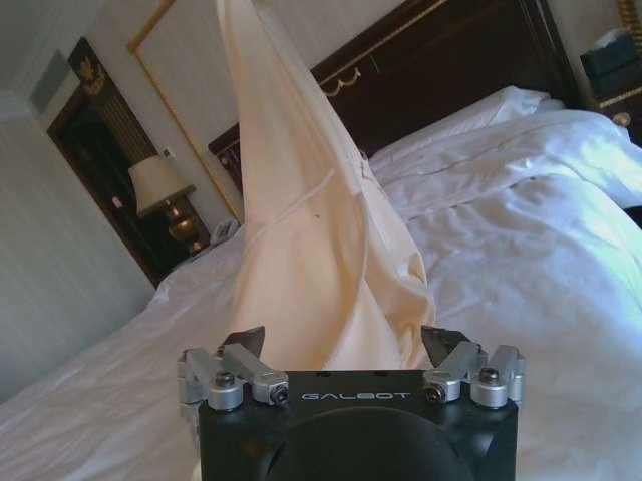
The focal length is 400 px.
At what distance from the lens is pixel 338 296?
390 millimetres

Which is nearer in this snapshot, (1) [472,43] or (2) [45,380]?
(2) [45,380]

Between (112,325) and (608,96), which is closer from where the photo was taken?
(608,96)

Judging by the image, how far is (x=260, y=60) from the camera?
41.5cm

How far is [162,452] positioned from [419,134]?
1.592 meters

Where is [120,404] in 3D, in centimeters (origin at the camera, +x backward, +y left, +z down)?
(-77.1, 39.8, 31.1)

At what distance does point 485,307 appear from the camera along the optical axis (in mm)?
502

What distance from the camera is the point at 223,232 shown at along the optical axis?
2.655 meters

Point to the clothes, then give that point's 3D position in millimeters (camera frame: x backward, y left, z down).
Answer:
(312, 231), at (-410, 11, -15)

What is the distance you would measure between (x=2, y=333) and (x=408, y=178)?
3333mm

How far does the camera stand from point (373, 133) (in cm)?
203.1

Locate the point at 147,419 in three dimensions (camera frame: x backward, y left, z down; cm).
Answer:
(-65.6, 29.3, 29.0)

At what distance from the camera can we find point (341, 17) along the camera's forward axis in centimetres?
188.5

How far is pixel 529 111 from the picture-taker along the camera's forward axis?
4.711 ft

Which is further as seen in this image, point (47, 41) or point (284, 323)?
point (47, 41)

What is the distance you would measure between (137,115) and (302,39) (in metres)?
1.499

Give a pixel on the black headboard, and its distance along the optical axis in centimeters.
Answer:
[451,80], 174.0 centimeters

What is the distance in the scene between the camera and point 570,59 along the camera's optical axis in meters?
1.520

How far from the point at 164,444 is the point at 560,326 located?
1.767ft
